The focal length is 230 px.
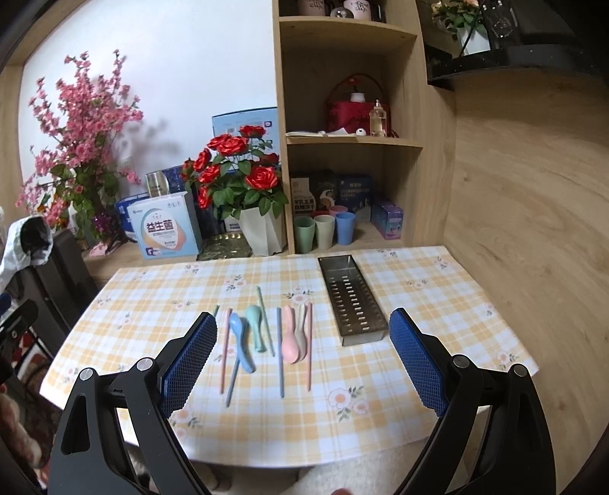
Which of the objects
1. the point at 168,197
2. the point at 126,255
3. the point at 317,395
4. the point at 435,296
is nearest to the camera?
the point at 317,395

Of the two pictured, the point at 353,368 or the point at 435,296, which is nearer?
the point at 353,368

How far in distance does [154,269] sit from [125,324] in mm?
275

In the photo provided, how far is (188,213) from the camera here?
76.1cm

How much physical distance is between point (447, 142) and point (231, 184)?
0.66 metres

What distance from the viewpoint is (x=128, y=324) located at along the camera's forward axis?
47.1 cm

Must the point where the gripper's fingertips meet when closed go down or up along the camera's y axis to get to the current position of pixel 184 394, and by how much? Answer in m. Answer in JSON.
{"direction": "down", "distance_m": 0.018}

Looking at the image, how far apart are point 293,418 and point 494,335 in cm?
46.3

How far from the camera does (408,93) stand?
575mm

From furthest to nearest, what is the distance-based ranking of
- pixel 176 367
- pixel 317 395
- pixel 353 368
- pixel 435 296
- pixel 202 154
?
pixel 202 154, pixel 435 296, pixel 353 368, pixel 317 395, pixel 176 367

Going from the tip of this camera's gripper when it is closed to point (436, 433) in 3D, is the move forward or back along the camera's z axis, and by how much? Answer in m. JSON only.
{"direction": "back", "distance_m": 0.087}

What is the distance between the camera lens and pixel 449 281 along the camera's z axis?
0.56 meters

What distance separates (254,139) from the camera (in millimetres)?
636

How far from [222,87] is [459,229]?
3.475ft

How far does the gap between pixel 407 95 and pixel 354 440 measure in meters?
0.90

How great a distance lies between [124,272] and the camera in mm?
693

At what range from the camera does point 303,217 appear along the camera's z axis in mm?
797

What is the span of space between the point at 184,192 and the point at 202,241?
232 millimetres

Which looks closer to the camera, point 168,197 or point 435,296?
point 435,296

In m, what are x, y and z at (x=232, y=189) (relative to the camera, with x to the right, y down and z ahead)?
(-0.181, -0.168, 0.594)

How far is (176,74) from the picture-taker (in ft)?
2.33

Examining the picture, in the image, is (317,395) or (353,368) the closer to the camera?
(317,395)

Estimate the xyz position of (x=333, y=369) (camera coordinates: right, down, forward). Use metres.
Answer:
(0.060, 0.207, 0.380)

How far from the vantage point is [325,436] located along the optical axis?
0.879 ft

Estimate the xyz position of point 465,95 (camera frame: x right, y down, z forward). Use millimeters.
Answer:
(486, -465, 442)

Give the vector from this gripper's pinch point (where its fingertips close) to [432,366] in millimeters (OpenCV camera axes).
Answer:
(46, 4, -62)

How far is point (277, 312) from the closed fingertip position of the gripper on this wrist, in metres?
0.40
